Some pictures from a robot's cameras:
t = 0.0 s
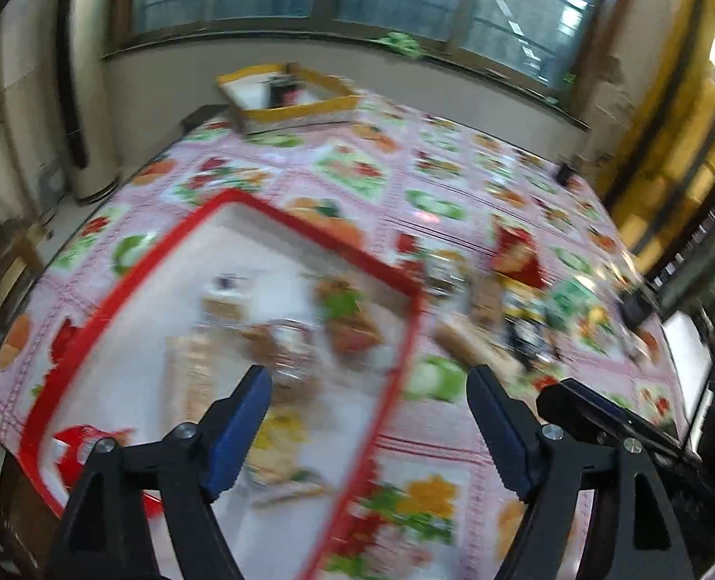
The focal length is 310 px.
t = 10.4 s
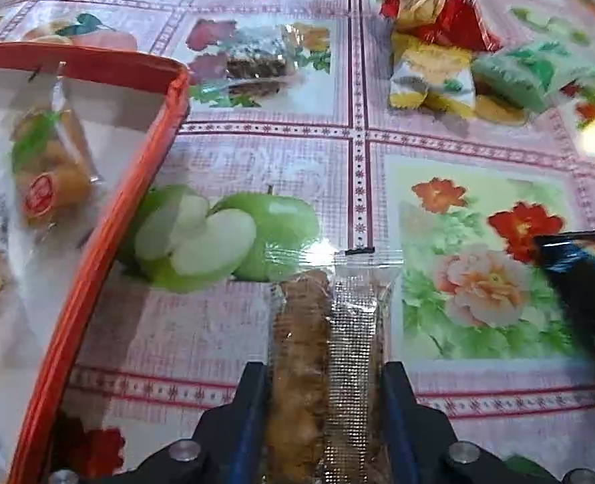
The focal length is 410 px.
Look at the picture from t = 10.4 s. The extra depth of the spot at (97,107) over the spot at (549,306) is 2.6 cm.
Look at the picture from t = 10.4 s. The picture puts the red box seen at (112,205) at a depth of 11.7 cm.
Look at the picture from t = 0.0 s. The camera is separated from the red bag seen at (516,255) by 29.9 cm.
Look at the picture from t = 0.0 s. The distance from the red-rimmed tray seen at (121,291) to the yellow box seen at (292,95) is 38.3 cm.
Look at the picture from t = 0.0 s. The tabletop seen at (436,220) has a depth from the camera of 36.9 cm.
